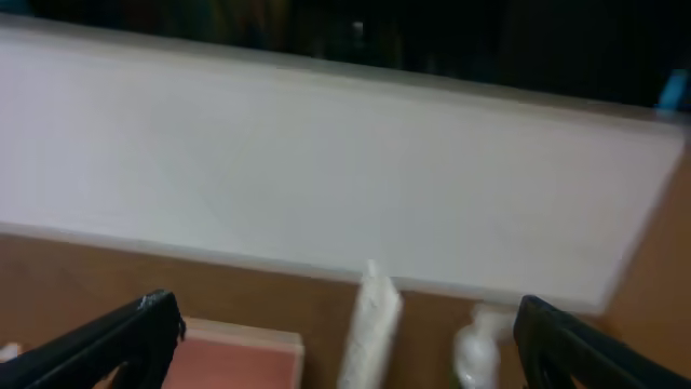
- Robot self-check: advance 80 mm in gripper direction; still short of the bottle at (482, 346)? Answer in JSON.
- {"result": true}
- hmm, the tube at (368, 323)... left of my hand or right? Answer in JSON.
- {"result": "right"}
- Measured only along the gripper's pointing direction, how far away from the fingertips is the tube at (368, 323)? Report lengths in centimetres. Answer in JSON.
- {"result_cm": 21.4}
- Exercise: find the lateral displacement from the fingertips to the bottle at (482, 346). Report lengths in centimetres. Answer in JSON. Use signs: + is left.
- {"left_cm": -15.3}
